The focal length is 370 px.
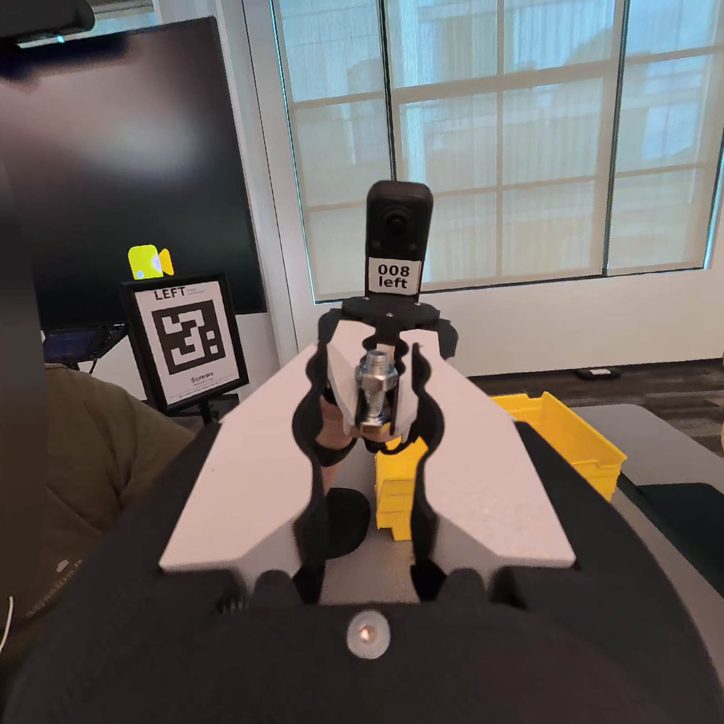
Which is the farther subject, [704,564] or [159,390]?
[159,390]

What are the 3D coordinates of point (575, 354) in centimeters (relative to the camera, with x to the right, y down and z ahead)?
(170.4, -5.5, 290.7)

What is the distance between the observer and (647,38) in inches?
95.24

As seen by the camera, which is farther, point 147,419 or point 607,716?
point 147,419

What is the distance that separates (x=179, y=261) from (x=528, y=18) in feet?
8.977

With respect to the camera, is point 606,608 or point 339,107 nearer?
point 606,608

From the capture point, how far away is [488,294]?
2851 millimetres

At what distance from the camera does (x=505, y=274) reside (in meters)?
2.878

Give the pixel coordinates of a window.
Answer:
[506,125]

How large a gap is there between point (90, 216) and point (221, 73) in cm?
72.0

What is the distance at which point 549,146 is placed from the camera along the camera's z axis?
8.638ft

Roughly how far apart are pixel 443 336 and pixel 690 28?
3.635 meters

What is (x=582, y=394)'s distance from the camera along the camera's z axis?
2575mm

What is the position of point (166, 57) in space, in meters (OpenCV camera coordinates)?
(-0.653, -1.015, 1.308)

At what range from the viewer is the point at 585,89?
8.284 feet

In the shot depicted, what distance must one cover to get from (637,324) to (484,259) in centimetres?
128.4

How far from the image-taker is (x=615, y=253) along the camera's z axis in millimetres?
2765

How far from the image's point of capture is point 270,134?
2706mm
